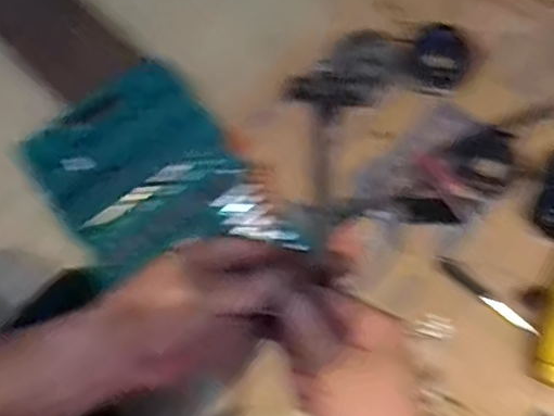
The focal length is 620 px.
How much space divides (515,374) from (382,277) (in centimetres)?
20.8

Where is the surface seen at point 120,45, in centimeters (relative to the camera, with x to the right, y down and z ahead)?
(-30.3, -31.8, 125.3)

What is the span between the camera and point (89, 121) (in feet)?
2.908

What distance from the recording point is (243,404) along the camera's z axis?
738 millimetres

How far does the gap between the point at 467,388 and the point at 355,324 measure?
48.2 centimetres

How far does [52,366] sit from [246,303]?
11.2 cm

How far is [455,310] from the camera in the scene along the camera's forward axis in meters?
0.778

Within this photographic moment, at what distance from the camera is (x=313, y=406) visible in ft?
1.116

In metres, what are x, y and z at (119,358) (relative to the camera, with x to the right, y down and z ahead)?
(-0.090, 0.087, 0.363)

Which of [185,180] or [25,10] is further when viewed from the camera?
[25,10]

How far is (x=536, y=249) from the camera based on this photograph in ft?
2.566

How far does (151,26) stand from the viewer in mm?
1243

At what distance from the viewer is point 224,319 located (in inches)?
14.99

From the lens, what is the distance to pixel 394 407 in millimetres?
335

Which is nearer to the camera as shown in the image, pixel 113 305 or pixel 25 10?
pixel 113 305

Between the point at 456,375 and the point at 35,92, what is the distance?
0.845 meters

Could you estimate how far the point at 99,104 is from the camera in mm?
898

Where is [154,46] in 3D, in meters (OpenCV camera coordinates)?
(-0.245, -0.325, 1.286)

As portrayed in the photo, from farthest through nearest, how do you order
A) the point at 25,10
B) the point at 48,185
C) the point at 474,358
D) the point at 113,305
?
the point at 25,10
the point at 48,185
the point at 474,358
the point at 113,305

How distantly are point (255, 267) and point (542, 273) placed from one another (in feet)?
1.777

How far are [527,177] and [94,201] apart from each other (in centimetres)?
58.5

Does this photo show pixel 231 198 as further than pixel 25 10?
No

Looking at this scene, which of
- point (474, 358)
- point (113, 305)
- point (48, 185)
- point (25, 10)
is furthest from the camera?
point (25, 10)
